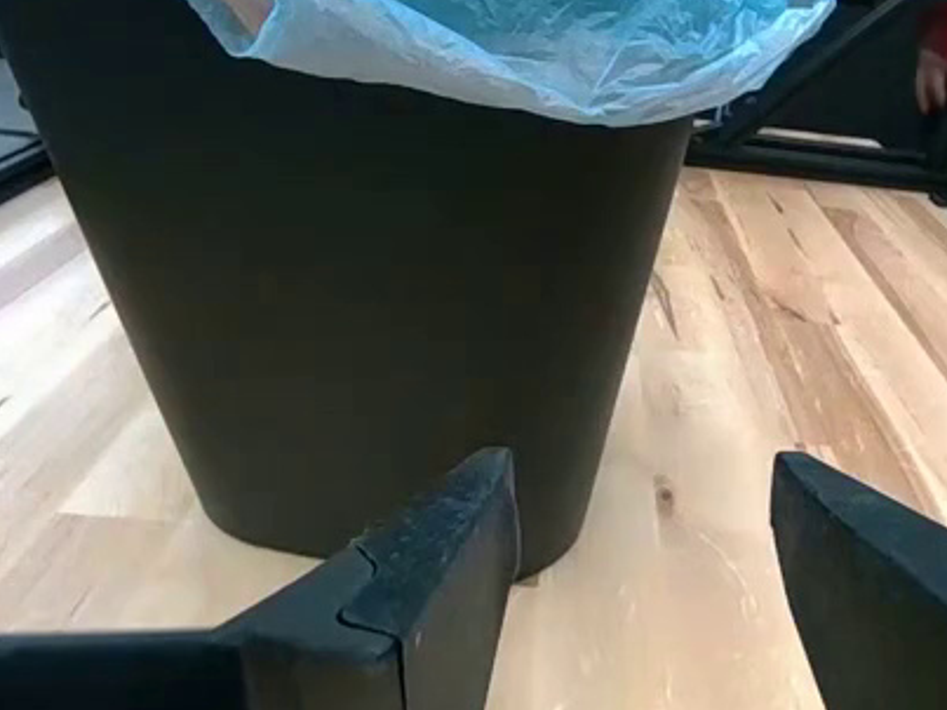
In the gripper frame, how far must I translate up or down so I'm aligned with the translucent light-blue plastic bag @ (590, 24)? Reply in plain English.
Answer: 66 millimeters up relative to the gripper axis.
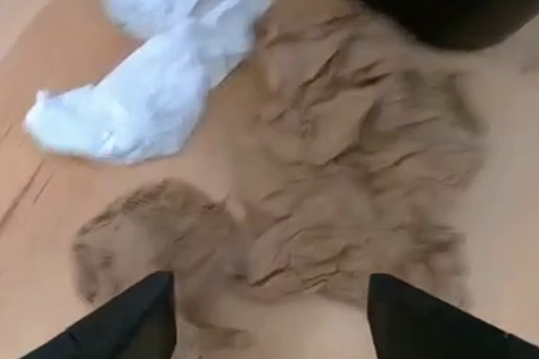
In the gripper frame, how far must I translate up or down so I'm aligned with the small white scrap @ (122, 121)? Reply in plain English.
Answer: 25 millimeters up relative to the gripper axis.
